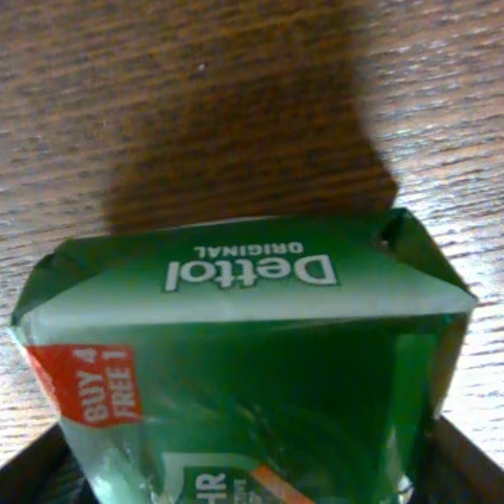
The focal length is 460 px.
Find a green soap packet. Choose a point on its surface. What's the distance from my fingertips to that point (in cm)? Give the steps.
Where the fingertips would meet: pixel (230, 417), depth: about 9.5 cm
Green soap packet: pixel (242, 343), depth: about 5.1 cm
Ahead = object depth - fingertip depth = 5.1 - 9.5 = -4.4 cm
Right of the fingertips: about 0.2 cm
Down from the fingertips: about -2.4 cm
Total distance = sqrt(ahead^2 + right^2 + down^2) = sqrt((-4.4)^2 + 0.2^2 + (-2.4)^2) = 5.0 cm
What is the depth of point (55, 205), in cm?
7.3
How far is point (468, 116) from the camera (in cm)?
6.5
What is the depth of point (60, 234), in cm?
7.6
